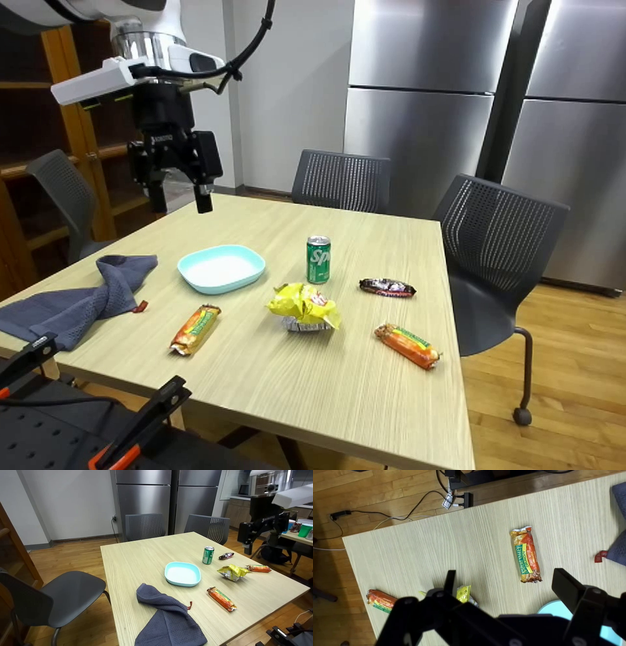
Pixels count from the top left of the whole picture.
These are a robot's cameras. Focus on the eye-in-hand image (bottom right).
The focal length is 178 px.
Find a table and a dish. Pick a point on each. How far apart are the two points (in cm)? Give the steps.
Table: pixel (430, 551), depth: about 45.1 cm
Dish: pixel (555, 610), depth: about 41.5 cm
Gap in the image plane: about 32.9 cm
Depth gap = 45.1 - 41.5 = 3.6 cm
Straight-line distance = sqrt(gap in the image plane^2 + depth gap^2) = sqrt(32.9^2 + 3.6^2) = 33.1 cm
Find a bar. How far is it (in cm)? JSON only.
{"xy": [526, 556], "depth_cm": 37.9}
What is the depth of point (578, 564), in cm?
39.0
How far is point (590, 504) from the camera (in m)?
0.360
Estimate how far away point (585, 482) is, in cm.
35.3
